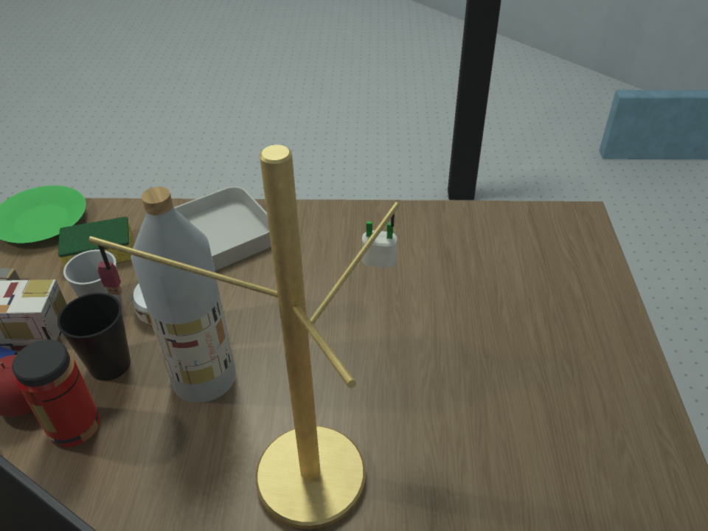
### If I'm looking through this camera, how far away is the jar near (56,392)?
30.5 inches

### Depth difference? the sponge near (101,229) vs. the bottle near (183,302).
13.2 inches

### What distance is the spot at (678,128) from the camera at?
94.2 inches

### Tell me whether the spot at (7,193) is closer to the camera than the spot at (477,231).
no

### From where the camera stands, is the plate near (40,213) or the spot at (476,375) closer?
the spot at (476,375)

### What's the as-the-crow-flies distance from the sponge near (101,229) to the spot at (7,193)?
60.4 inches

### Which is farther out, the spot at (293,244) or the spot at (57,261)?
the spot at (57,261)

